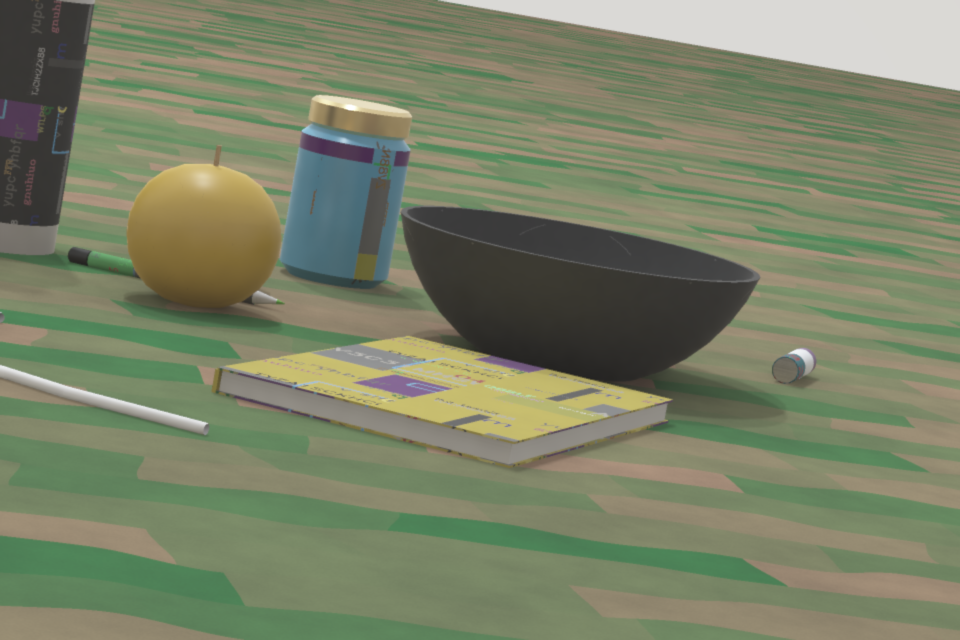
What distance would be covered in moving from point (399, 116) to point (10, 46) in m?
0.223

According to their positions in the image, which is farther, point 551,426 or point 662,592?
point 551,426

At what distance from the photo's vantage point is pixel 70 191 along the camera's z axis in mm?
1841

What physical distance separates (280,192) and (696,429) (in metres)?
0.718

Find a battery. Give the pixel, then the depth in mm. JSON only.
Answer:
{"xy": [794, 365], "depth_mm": 1573}

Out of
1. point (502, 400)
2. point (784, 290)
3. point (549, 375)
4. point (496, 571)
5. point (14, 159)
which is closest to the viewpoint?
point (496, 571)

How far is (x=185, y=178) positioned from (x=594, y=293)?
0.667ft

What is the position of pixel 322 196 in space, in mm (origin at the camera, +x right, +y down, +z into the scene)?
(-84, -66, 1627)

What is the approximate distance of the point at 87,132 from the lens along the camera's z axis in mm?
2210

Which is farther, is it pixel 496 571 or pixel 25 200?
pixel 25 200

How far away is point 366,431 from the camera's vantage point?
122.6 centimetres

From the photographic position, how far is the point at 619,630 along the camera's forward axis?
0.963m

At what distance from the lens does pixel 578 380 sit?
138.9 cm

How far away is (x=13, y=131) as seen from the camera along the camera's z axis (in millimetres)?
1527

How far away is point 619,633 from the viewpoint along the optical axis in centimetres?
95.9

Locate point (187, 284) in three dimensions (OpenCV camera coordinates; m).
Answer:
(-0.139, -0.017, 1.445)

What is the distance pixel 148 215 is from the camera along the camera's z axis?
144.5 centimetres

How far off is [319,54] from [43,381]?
2.452 m

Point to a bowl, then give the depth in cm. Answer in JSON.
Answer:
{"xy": [571, 296], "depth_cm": 141.9}
